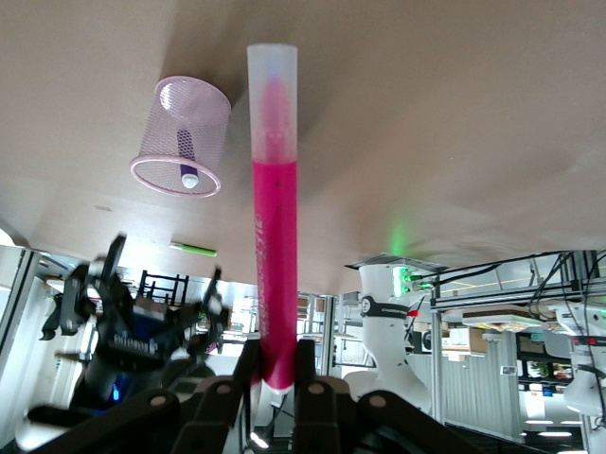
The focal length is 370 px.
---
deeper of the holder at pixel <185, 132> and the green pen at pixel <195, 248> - The green pen
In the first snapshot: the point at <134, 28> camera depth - 12.4 inches
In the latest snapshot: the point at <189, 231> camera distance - 34.7 inches
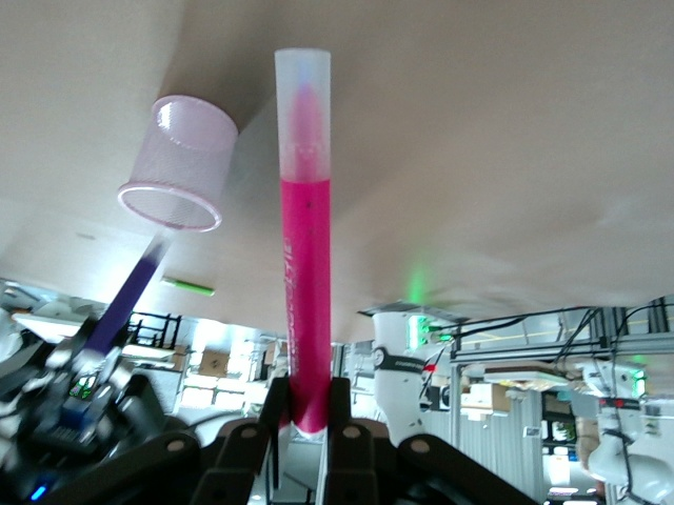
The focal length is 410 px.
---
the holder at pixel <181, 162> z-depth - 13.8 inches
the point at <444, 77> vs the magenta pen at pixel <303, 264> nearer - The magenta pen at pixel <303, 264>
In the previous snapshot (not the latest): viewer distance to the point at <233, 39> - 12.5 inches
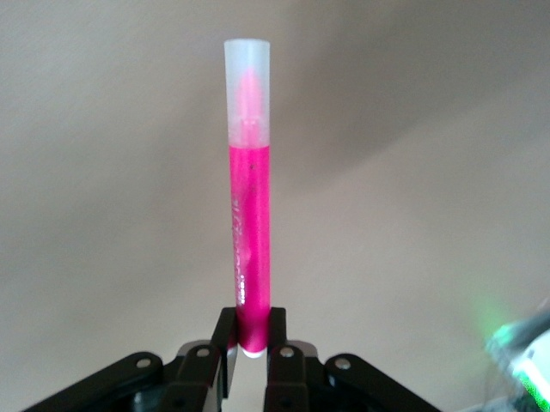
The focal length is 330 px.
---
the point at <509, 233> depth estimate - 12.9 inches
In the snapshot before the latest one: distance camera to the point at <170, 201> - 15.2 inches
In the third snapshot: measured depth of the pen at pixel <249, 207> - 4.9 inches
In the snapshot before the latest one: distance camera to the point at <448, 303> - 36.2 inches
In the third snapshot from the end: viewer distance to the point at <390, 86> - 14.0 inches
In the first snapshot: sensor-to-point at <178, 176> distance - 15.7 inches
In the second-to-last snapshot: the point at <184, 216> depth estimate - 15.8 inches
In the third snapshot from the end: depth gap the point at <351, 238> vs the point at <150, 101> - 16.7 inches
